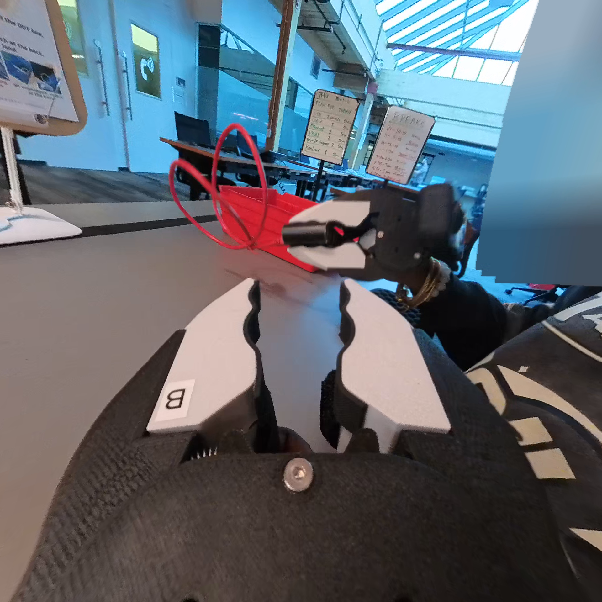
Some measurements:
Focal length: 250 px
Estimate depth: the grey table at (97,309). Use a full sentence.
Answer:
The camera's distance to the grey table at (97,309) comes out to 0.3 m.
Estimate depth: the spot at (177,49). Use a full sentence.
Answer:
The camera's distance to the spot at (177,49) comes out to 4.2 m.
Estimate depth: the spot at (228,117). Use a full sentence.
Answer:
The camera's distance to the spot at (228,117) comes out to 4.9 m.
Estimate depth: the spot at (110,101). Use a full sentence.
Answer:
The camera's distance to the spot at (110,101) comes out to 3.7 m.
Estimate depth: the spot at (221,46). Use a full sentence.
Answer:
The camera's distance to the spot at (221,46) comes out to 4.3 m.
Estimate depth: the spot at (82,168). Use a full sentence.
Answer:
The camera's distance to the spot at (82,168) comes out to 3.7 m.
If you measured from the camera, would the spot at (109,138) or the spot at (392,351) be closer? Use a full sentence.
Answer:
When the spot at (109,138) and the spot at (392,351) are compared by distance to the camera, the closer is the spot at (392,351).
